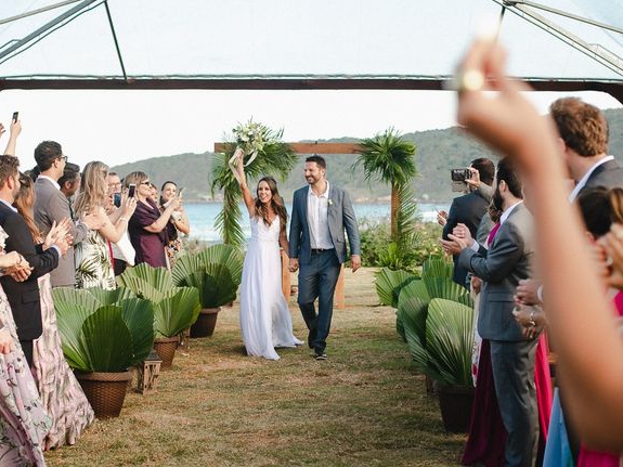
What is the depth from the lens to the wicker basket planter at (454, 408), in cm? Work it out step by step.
Opposite edges: (454, 385), (454, 433)
True size across the line of sight ≈ 33.6 cm
Apparent size = 433 − 385 = 48 px
Focal length ≈ 980 px
Depth = focal length × true size / apparent size = 980 × 33.6 / 48 = 686.0 cm
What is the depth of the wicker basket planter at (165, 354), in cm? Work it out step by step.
Opposite edges: (166, 337), (166, 369)
True size across the line of sight ≈ 31.9 cm
Apparent size = 369 − 337 = 32 px
Depth = focal length × true size / apparent size = 980 × 31.9 / 32 = 976.9 cm
